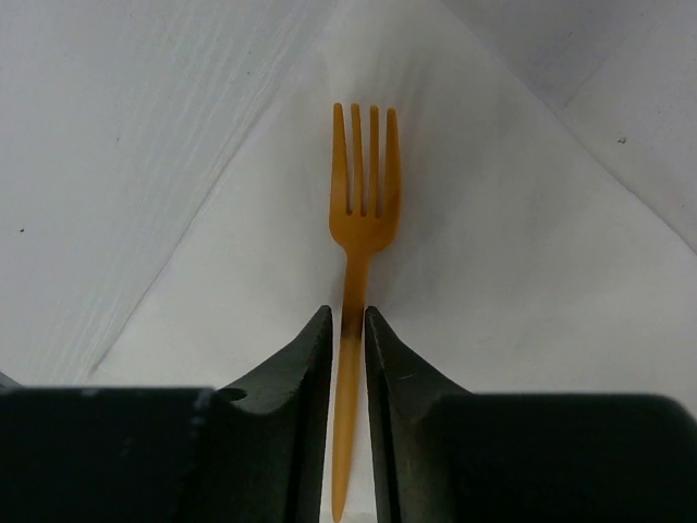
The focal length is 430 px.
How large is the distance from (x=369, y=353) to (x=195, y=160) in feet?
0.30

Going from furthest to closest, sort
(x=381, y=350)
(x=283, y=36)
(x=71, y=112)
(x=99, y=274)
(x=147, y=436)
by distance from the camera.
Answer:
(x=99, y=274) > (x=71, y=112) > (x=283, y=36) > (x=381, y=350) > (x=147, y=436)

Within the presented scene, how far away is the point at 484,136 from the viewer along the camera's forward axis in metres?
0.13

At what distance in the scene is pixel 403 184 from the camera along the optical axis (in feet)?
0.45

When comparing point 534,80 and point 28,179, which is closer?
point 534,80

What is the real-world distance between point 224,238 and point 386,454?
108 millimetres

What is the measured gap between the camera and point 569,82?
0.402 feet

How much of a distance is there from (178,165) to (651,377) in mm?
186

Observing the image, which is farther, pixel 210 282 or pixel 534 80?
pixel 210 282

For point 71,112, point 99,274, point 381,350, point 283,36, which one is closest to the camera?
point 381,350

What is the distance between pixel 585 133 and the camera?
12.6 centimetres

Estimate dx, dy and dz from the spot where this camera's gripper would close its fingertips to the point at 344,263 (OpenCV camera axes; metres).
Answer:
(-0.002, -0.017, 0.004)

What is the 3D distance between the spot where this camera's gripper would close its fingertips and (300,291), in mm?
23

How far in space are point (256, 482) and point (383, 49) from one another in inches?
4.67

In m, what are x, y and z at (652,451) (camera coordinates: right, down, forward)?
(0.023, 0.014, 0.032)

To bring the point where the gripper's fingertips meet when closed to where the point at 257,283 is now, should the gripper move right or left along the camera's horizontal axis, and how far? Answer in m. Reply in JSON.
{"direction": "left", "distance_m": 0.036}

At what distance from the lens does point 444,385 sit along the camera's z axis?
84 millimetres

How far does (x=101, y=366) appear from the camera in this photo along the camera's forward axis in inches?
7.58

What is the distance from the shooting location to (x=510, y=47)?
4.78 inches

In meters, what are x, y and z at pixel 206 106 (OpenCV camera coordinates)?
(-0.050, -0.053, 0.143)

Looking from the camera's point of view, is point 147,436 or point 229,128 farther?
point 229,128

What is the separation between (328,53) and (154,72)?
0.198 ft

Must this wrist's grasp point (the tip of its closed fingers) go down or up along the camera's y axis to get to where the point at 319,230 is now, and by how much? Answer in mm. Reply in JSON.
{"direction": "up", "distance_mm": 29}

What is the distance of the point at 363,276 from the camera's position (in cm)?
14.5

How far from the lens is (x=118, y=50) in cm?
14.1

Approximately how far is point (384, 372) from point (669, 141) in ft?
0.36

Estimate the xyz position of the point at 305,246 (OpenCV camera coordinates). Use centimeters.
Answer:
(-1.7, -0.6, 15.4)
